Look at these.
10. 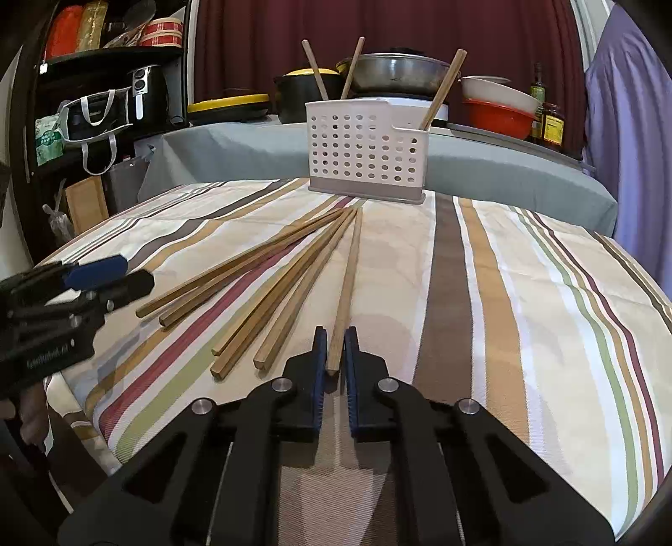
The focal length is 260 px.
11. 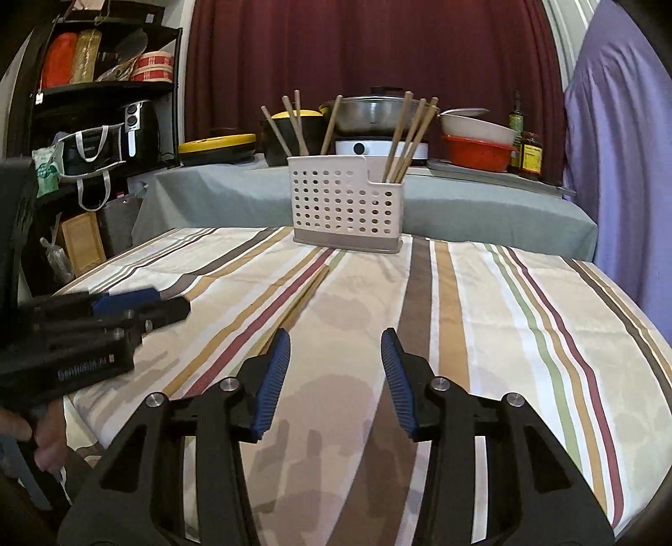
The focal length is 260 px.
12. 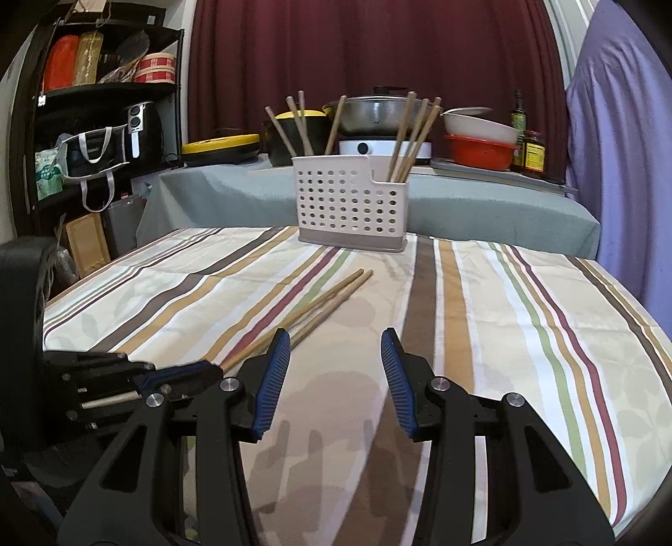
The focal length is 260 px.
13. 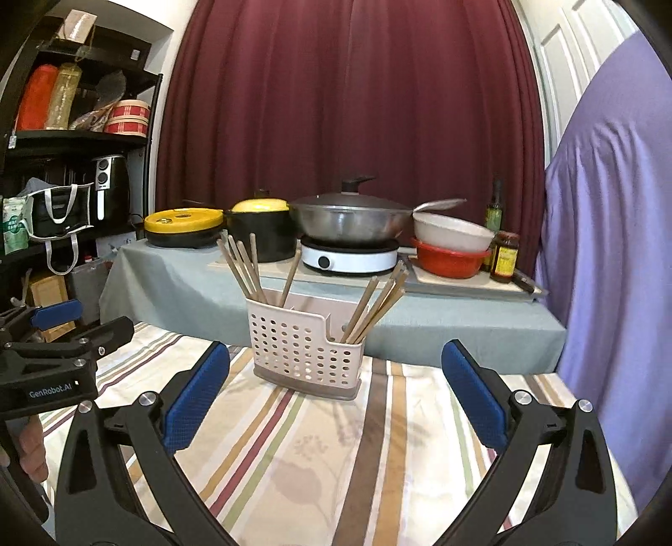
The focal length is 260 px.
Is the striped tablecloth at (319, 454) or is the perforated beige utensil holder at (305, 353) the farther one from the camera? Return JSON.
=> {"value": "perforated beige utensil holder"}
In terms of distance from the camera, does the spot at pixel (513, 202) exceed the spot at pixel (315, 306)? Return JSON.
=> {"value": true}
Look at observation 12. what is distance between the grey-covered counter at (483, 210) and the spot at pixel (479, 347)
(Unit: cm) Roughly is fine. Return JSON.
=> {"value_cm": 38}
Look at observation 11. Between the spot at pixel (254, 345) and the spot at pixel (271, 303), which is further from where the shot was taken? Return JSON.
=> {"value": "spot at pixel (271, 303)"}
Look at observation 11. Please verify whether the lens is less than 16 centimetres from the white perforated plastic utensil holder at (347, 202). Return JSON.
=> {"value": false}
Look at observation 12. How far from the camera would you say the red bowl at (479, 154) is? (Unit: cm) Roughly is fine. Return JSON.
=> {"value_cm": 52}
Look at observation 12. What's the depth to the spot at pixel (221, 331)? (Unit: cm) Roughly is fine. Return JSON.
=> {"value_cm": 23}
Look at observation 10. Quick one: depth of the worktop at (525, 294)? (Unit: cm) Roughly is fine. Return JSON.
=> {"value_cm": 16}
